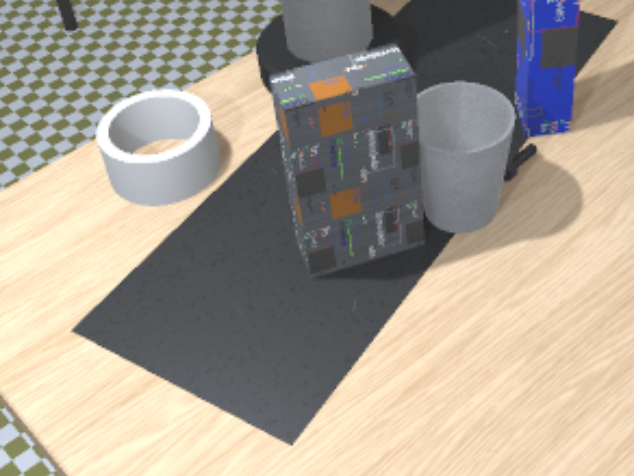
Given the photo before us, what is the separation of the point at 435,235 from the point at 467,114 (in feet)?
0.33

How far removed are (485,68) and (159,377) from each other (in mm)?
426

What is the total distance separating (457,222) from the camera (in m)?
0.84

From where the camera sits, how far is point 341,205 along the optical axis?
0.79 m

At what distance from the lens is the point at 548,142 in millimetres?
913

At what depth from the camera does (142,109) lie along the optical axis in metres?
0.94

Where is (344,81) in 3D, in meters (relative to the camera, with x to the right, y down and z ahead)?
(0.018, -0.106, 0.725)

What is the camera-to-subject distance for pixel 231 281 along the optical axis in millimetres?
840

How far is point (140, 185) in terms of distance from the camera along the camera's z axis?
894mm

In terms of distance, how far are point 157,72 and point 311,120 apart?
150.3 cm

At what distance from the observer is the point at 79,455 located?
0.75 m

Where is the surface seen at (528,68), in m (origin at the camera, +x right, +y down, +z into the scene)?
(0.173, -0.139, 0.865)

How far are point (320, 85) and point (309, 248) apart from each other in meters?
0.14

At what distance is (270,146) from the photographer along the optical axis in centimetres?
94.6
